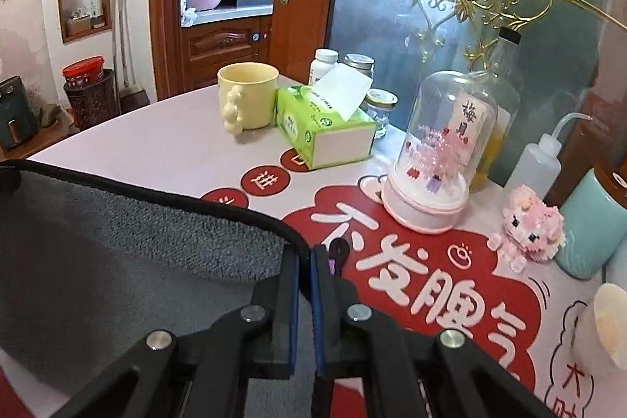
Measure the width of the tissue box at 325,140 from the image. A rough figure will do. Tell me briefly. Something like 8 cm.
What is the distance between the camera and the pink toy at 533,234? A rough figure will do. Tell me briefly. 26 cm from the camera.
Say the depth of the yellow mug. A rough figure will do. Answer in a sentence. The yellow mug sits about 41 cm away.
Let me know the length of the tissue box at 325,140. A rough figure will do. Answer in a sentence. I'd say 15 cm.
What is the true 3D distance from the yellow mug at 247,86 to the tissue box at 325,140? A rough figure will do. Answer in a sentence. My estimate is 14 cm.
